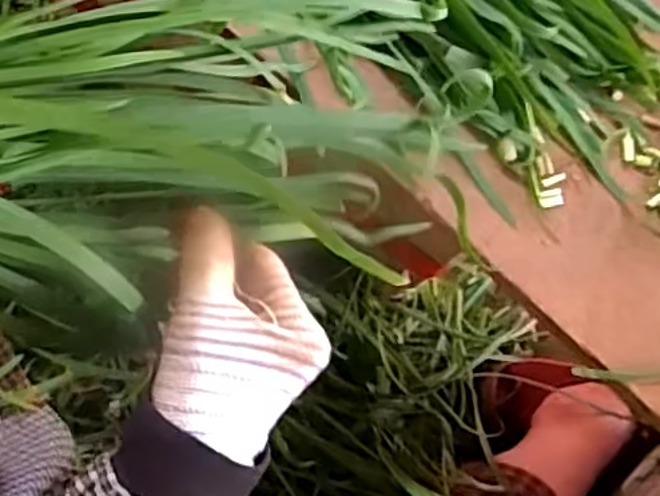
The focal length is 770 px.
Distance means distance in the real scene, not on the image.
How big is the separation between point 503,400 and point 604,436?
0.094 m

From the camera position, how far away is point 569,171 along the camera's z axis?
19.36 inches

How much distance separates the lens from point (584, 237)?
485 millimetres

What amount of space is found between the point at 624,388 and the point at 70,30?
353 mm

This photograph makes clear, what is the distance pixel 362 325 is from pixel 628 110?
1.093 ft

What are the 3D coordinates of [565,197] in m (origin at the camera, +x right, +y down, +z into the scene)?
(0.135, -0.030, 0.487)

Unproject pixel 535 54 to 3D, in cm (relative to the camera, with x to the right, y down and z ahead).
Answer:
(12.0, -11.7, 49.5)

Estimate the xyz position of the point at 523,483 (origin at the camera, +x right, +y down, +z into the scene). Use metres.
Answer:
(0.143, 0.181, 0.623)

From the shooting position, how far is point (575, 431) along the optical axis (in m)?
0.737

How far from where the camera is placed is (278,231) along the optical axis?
0.357m

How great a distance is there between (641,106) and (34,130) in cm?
37.2

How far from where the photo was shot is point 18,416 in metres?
0.578

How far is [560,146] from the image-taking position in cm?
49.3

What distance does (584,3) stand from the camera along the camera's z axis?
506 millimetres

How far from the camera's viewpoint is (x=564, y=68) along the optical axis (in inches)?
19.85

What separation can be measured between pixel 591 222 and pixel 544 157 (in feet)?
0.154

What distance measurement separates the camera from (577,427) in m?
0.741
